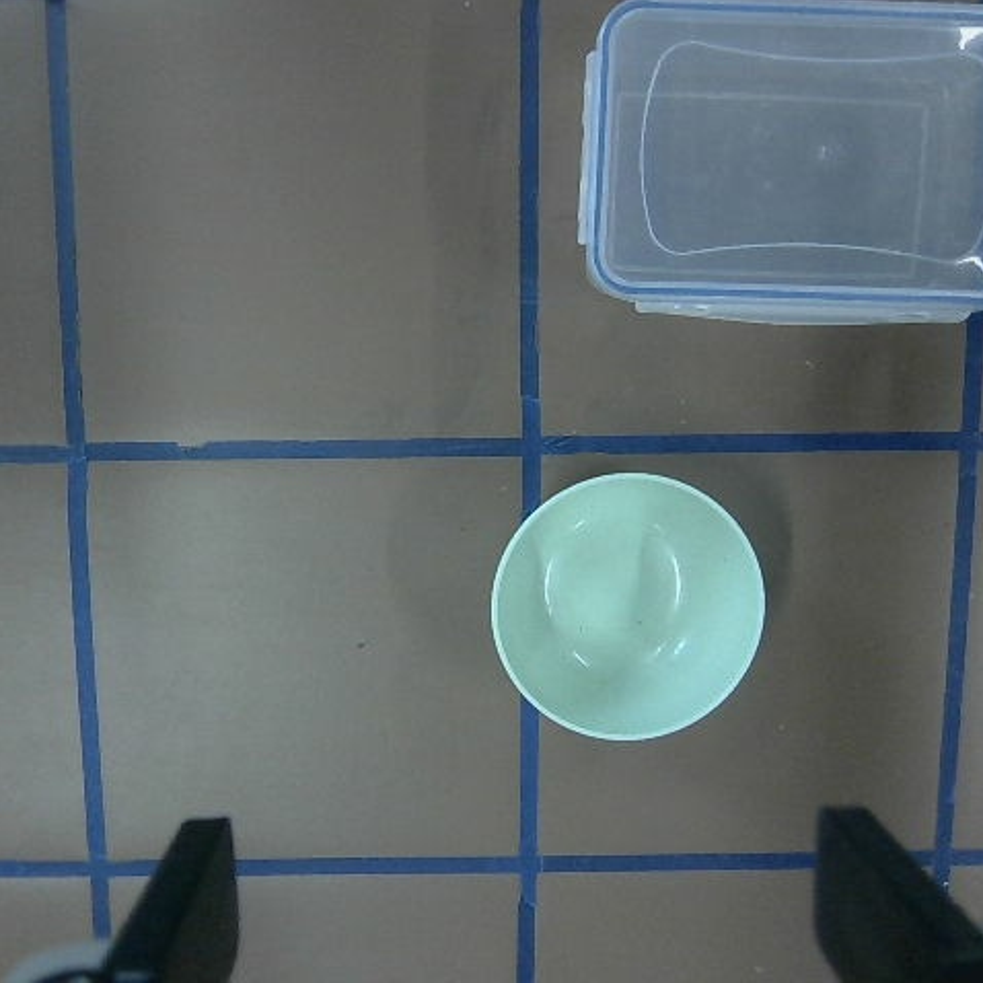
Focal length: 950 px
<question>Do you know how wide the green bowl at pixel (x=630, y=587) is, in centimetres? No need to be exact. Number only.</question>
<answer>13</answer>
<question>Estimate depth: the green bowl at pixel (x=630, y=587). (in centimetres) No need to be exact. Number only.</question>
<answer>52</answer>
